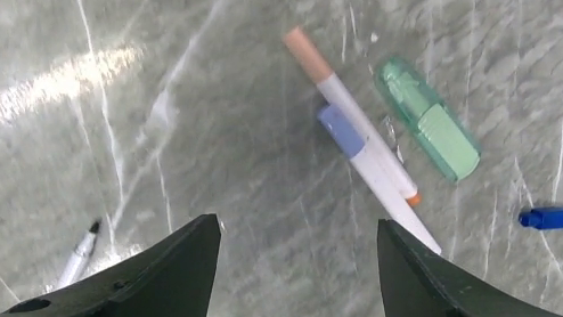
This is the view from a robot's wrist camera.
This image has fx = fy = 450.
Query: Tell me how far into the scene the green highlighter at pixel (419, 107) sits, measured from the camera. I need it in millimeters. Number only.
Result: 254
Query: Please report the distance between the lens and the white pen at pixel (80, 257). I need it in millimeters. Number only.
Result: 224
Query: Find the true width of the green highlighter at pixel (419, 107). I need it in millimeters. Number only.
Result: 26
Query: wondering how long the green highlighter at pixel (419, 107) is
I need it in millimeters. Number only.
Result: 85
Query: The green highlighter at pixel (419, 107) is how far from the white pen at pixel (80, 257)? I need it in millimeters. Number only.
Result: 198
